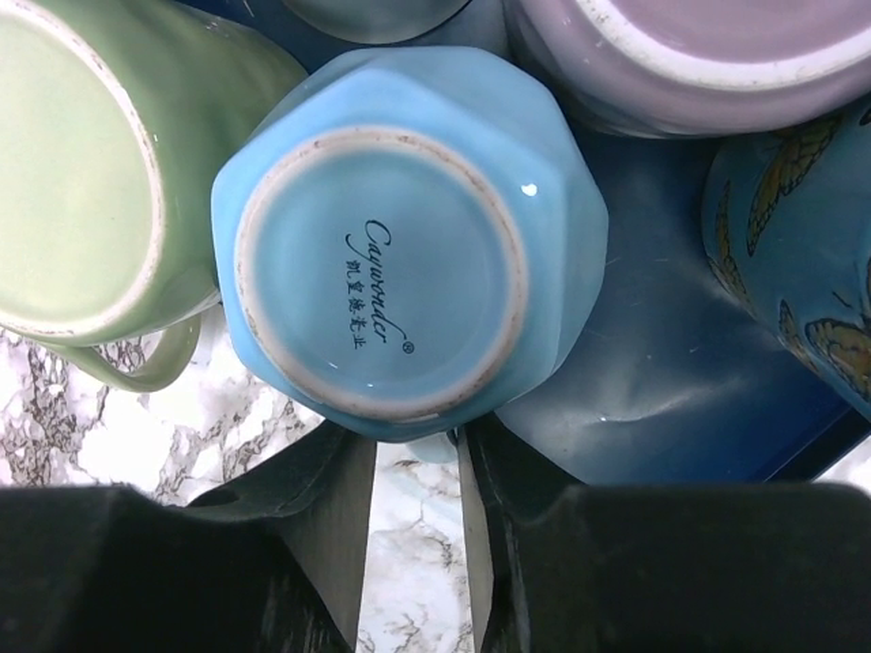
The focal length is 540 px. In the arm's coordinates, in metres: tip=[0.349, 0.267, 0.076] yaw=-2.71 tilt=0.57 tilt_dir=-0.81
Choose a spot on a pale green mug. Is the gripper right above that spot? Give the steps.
Pale green mug: pixel (131, 98)
Where the gripper would land: (454, 331)
Error right in the picture ≈ -0.047 m
Error up in the picture ≈ 0.077 m
Picture right, in the arm's axes = (cos(yaw), sin(yaw)) = (cos(-2.71), sin(-2.71)) = (-0.908, -0.418)
Picture up, in the arm's axes = (-sin(yaw), cos(yaw)) = (0.418, -0.908)
Move = error right × picture right + error up × picture up = -0.047 × (-0.908, -0.418) + 0.077 × (0.418, -0.908) = (0.075, -0.050) m
Goal = tip + move = (0.349, 0.267) + (0.075, -0.050) = (0.424, 0.217) m
Distance to move = √(0.075² + (-0.050)²) = 0.090 m
Lined up (within 0.02 m)? 0.090 ≥ 0.02, so no
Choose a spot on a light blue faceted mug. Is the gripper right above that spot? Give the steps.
Light blue faceted mug: pixel (410, 218)
Where the gripper would land: (454, 331)
Error right in the picture ≈ 0.016 m (as if seen from straight overhead; perspective puts the point's pixel left of the landing spot)
Error up in the picture ≈ 0.058 m
Picture right, in the arm's axes = (cos(yaw), sin(yaw)) = (cos(-2.71), sin(-2.71)) = (-0.908, -0.418)
Picture up, in the arm's axes = (-sin(yaw), cos(yaw)) = (0.418, -0.908)
Move = error right × picture right + error up × picture up = 0.016 × (-0.908, -0.418) + 0.058 × (0.418, -0.908) = (0.010, -0.059) m
Goal = tip + move = (0.349, 0.267) + (0.010, -0.059) = (0.359, 0.208) m
Distance to move = √(0.010² + (-0.059)²) = 0.060 m
Lined up (within 0.02 m)? 0.060 ≥ 0.02, so no
